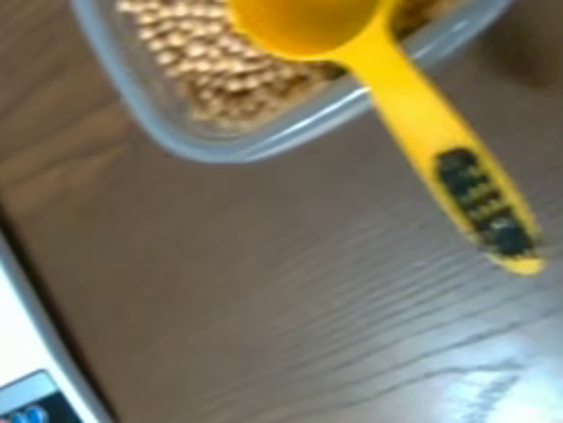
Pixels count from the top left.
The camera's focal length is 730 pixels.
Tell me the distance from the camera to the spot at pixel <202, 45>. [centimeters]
It's about 28.5cm away.
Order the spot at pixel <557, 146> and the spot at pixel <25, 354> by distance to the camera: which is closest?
The spot at pixel <557, 146> is the nearer one.
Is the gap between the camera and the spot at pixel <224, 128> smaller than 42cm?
Yes.
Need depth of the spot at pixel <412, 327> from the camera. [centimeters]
Close to 33.7cm.
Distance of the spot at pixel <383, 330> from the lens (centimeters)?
Maybe 34.1cm.
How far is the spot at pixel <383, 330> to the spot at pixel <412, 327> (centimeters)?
Straight line: 1.4cm.
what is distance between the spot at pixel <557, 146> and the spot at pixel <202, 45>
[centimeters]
They're about 14.9cm apart.
